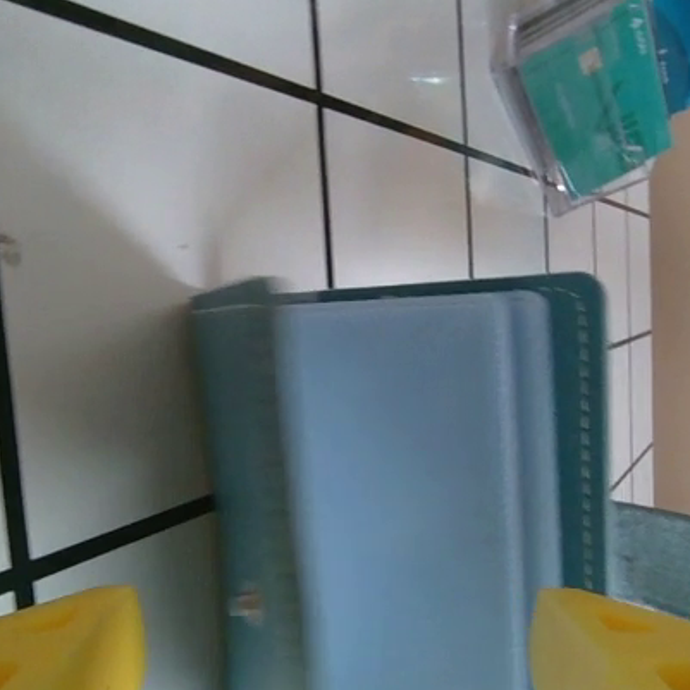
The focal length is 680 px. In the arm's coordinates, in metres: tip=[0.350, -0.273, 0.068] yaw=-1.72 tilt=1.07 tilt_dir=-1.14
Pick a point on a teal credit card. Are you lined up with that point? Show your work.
Teal credit card: at (592, 80)
Spot straight below the gripper: (75, 563)
Offset right in the image ~ 0.231 m
Offset up in the image ~ 0.173 m
Image right, in the arm's axes = (cos(yaw), sin(yaw)) = (cos(-1.72), sin(-1.72)) = (-0.149, -0.989)
Image up, in the arm's axes = (-sin(yaw), cos(yaw)) = (0.989, -0.149)
Move = offset right * image right + offset up * image up = 0.231 * (-0.149, -0.989) + 0.173 * (0.989, -0.149) = (0.137, -0.254) m
Goal = tip + move = (0.350, -0.273) + (0.137, -0.254) = (0.487, -0.527) m
Distance to move = sqrt(0.137**2 + (-0.254)**2) = 0.289 m
Lined up (within 0.02 m)? 0.289 >= 0.02, so no
